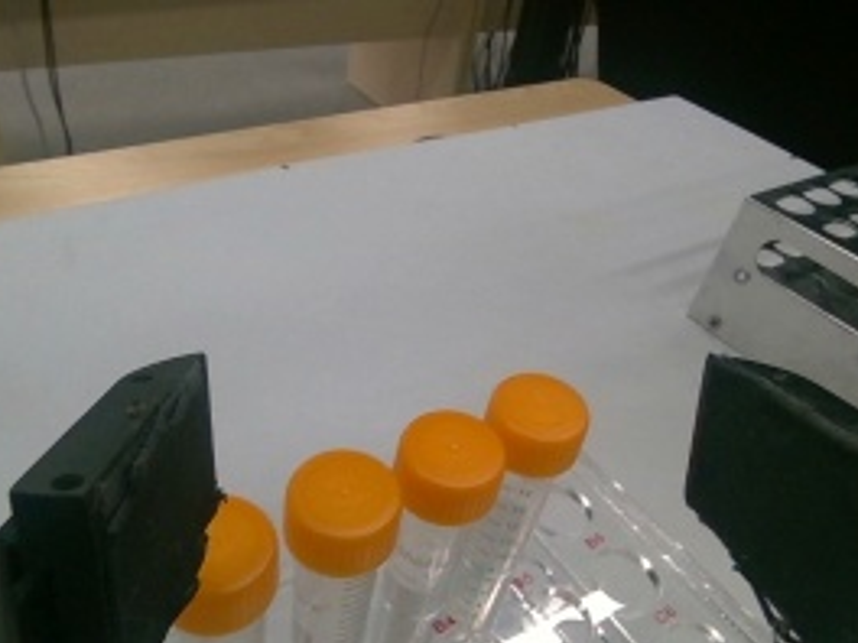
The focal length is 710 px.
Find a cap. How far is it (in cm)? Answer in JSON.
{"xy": [342, 508], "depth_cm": 12.1}
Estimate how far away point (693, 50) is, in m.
1.26
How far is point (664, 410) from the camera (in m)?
0.33
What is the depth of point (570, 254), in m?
0.42
